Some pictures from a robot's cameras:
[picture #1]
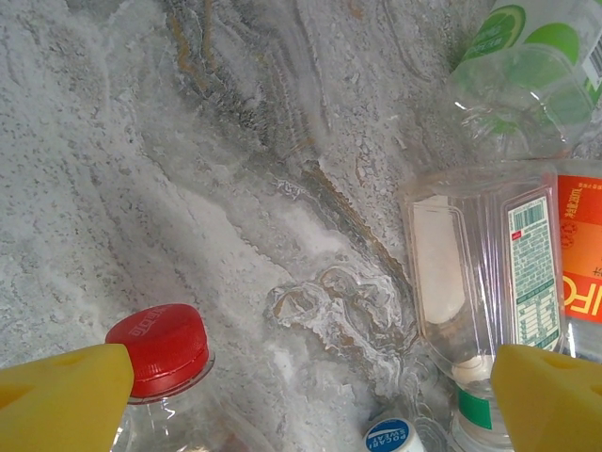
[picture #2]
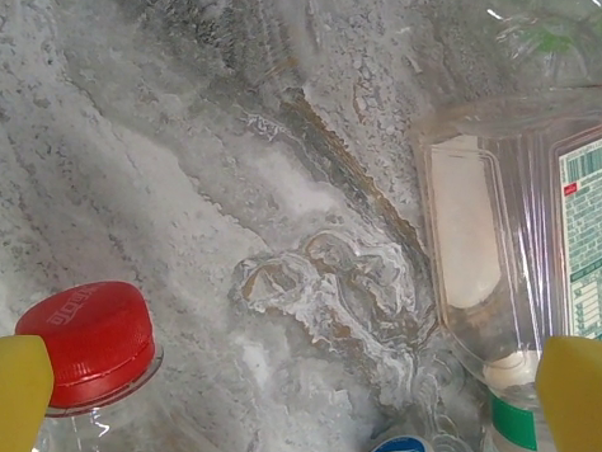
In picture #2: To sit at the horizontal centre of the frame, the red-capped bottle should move right.
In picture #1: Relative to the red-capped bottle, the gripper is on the right.
